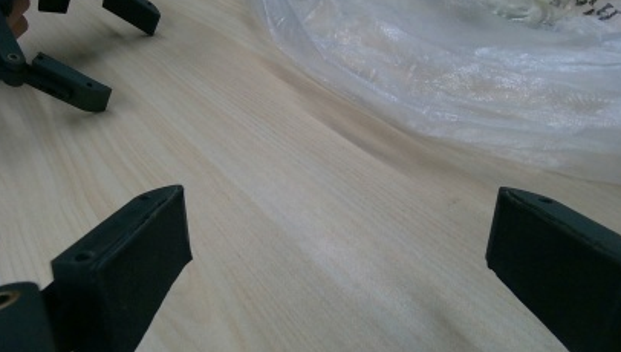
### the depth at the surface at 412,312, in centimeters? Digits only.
12.8

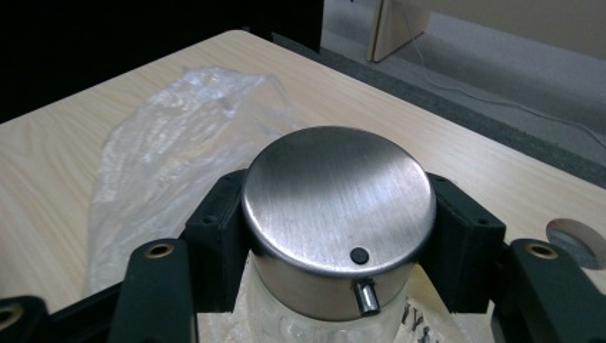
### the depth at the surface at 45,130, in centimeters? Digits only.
36.0

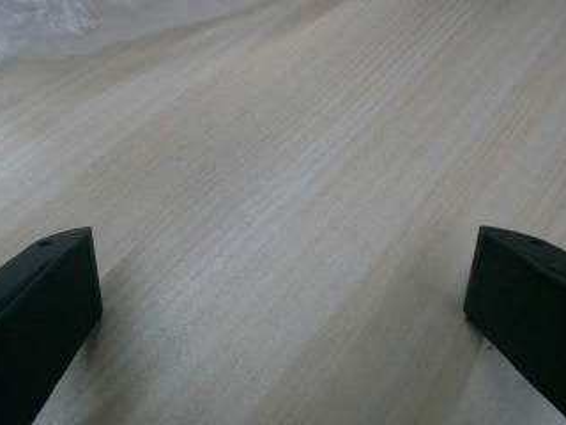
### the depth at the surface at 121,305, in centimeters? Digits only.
9.8

